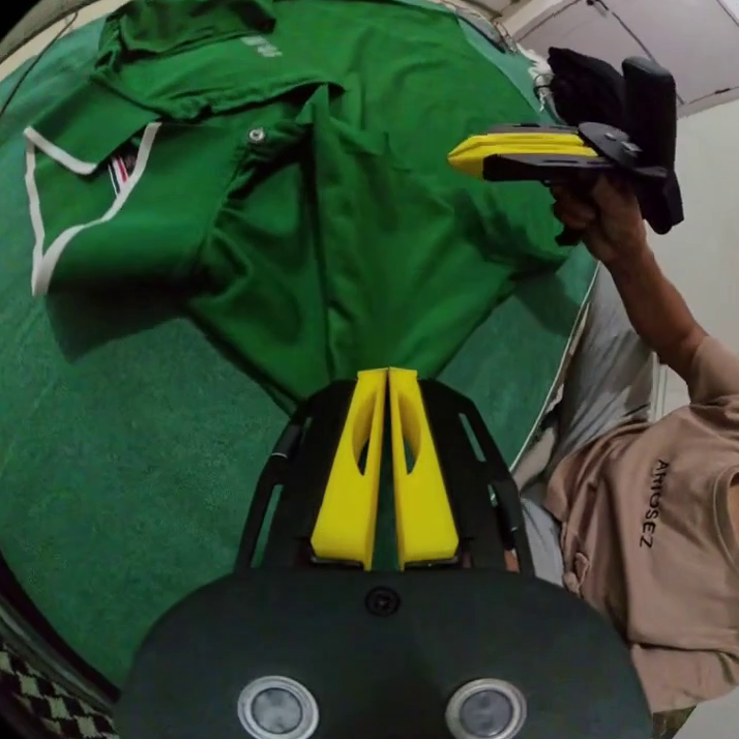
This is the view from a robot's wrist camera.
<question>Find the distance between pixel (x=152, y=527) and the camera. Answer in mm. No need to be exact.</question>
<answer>157 millimeters</answer>
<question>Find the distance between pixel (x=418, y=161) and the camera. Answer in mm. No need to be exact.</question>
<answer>289 millimeters</answer>
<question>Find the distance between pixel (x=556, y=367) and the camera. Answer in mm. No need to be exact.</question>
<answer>358 millimeters</answer>
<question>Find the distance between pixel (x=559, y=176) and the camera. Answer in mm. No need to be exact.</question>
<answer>171 millimeters</answer>
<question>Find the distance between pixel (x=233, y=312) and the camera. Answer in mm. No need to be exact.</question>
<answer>187 millimeters</answer>
